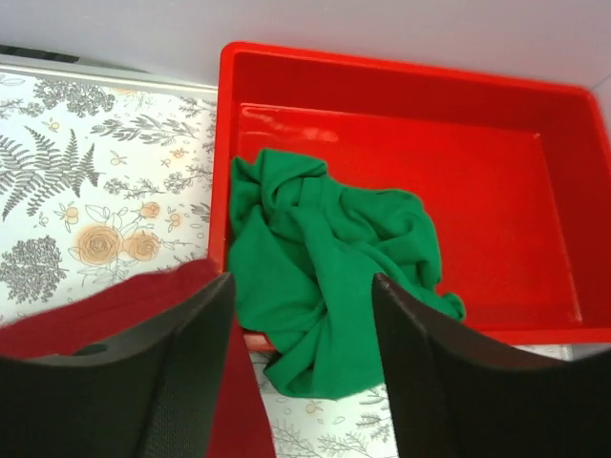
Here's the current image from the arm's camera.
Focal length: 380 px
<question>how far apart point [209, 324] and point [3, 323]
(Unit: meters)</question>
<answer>0.325 meters</answer>
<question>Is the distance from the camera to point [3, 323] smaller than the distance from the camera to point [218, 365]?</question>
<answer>No</answer>
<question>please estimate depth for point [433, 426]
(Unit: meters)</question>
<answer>0.076 meters</answer>
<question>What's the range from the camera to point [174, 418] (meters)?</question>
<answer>0.082 meters</answer>
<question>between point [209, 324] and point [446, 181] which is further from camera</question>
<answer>Point [446, 181]</answer>
